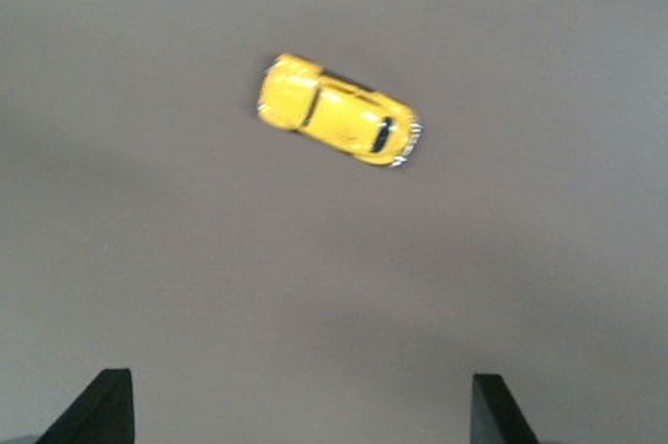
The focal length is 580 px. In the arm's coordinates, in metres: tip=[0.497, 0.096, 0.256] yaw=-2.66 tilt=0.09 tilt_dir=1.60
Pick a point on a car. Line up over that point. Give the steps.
Car: pixel (339, 111)
Where the gripper would land: (340, 187)
Gap right in the picture ~ 0.001 m
Gap up in the picture ~ 0.058 m
Picture right, in the arm's axes = (cos(yaw), sin(yaw)) = (cos(-2.66), sin(-2.66)) = (-0.886, -0.463)
Picture up, in the arm's axes = (-sin(yaw), cos(yaw)) = (0.463, -0.886)
Move = gap right * picture right + gap up * picture up = 0.001 * (-0.886, -0.463) + 0.058 * (0.463, -0.886) = (0.026, -0.052) m
Target = tip + move = (0.497, 0.096) + (0.026, -0.052) = (0.523, 0.044) m
Length of the move = sqrt(0.026**2 + (-0.052)**2) = 0.058 m
Already lined up (within 0.02 m)? 0.058 >= 0.02, so no
